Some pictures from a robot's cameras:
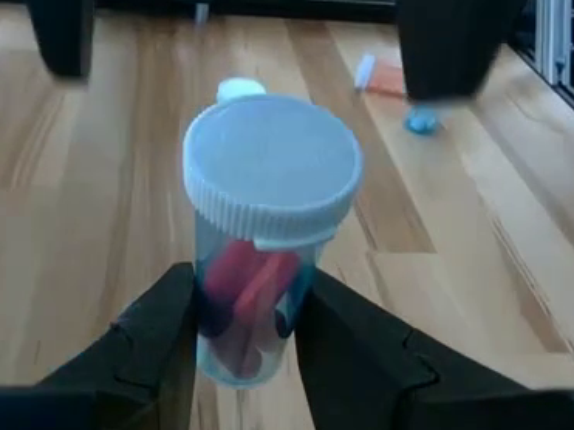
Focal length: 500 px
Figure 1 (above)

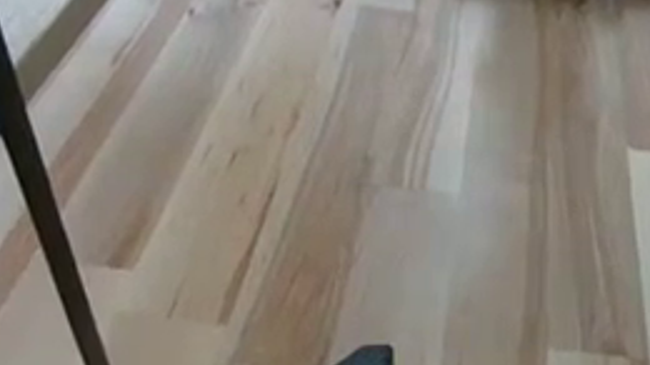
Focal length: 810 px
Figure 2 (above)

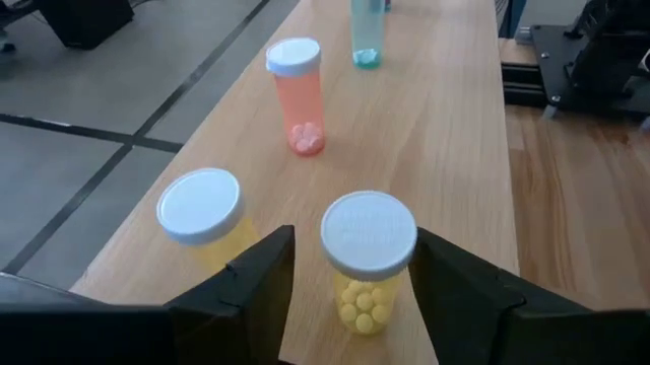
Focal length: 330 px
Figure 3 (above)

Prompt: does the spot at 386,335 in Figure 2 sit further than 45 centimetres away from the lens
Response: No

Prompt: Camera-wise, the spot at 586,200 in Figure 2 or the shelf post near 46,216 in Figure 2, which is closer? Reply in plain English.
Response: Of the spot at 586,200 in Figure 2 and the shelf post near 46,216 in Figure 2, nearest the camera position is the shelf post near 46,216 in Figure 2.

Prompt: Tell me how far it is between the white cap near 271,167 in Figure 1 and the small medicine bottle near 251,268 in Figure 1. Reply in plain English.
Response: The distance of the white cap near 271,167 in Figure 1 from the small medicine bottle near 251,268 in Figure 1 is about 1.6 centimetres.

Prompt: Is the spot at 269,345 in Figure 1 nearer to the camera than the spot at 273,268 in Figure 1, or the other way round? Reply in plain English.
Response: Of the spot at 273,268 in Figure 1 and the spot at 269,345 in Figure 1, the one in front from the camera's view is the spot at 273,268 in Figure 1.

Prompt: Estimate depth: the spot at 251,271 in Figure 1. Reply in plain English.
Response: Along the camera's viewing axis, the spot at 251,271 in Figure 1 is 7.6 centimetres out.

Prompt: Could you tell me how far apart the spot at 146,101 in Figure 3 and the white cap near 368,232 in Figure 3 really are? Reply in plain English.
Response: The distance from the spot at 146,101 in Figure 3 to the white cap near 368,232 in Figure 3 is 225.9 centimetres.

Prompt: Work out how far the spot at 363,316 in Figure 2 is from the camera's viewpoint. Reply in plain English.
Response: From the lens, the spot at 363,316 in Figure 2 is about 34.0 centimetres away.

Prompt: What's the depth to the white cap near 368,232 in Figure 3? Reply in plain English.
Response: The camera sees the white cap near 368,232 in Figure 3 at a depth of 8.7 centimetres.

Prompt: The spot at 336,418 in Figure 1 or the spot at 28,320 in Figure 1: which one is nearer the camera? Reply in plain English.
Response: For the spot at 336,418 in Figure 1 versus the spot at 28,320 in Figure 1, closer to the camera is the spot at 336,418 in Figure 1.

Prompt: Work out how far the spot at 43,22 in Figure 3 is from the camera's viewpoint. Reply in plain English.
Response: The distance from the camera to the spot at 43,22 in Figure 3 comes out to 279.3 centimetres.

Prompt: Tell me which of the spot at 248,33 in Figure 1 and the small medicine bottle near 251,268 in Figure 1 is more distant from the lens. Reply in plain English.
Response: Seen from the camera, of the spot at 248,33 in Figure 1 and the small medicine bottle near 251,268 in Figure 1 the further one is the spot at 248,33 in Figure 1.

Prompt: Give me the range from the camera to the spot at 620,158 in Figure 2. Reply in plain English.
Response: In camera coordinates, the spot at 620,158 in Figure 2 has a depth of 41.7 centimetres.

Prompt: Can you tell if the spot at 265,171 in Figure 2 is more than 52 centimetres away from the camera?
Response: No

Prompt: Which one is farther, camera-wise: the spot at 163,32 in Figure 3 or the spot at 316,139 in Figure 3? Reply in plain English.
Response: As for the spot at 163,32 in Figure 3 and the spot at 316,139 in Figure 3, the farther away is the spot at 163,32 in Figure 3.

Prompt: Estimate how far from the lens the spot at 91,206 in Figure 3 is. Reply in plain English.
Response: The range from the camera to the spot at 91,206 in Figure 3 is 149.4 centimetres.

